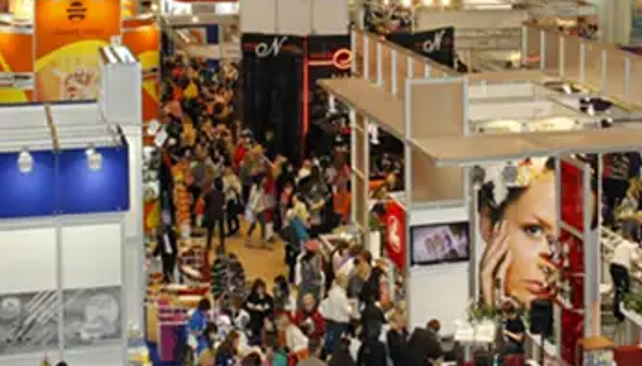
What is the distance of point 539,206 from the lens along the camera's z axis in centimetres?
1551

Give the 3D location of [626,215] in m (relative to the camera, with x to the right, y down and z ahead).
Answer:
(2.99, 0.32, 17.28)

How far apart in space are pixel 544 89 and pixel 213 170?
5.04 meters

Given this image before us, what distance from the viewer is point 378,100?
16774 mm

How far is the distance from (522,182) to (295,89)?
26.8 ft

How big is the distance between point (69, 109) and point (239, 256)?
493 centimetres

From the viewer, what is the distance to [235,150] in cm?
2257

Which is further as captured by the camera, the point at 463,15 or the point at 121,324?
the point at 463,15

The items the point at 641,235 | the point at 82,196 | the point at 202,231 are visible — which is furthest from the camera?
the point at 202,231

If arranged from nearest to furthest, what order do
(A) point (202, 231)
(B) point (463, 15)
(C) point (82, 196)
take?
(C) point (82, 196), (A) point (202, 231), (B) point (463, 15)

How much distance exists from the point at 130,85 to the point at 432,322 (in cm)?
369

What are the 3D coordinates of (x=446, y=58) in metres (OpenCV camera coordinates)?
(1.58, -1.56, 22.13)

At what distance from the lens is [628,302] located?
1474 cm

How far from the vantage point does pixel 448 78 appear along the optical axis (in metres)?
15.3

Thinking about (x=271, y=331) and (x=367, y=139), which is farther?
(x=367, y=139)

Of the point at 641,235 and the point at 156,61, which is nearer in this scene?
the point at 641,235

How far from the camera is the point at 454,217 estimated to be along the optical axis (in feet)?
50.7

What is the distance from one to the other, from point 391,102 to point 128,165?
3770mm

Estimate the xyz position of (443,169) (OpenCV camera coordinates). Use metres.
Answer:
(1.08, -0.12, 15.69)

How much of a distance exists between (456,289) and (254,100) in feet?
28.5

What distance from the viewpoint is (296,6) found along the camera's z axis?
76.0 feet

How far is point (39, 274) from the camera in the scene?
13.6 metres

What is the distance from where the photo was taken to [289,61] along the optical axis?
76.7 feet
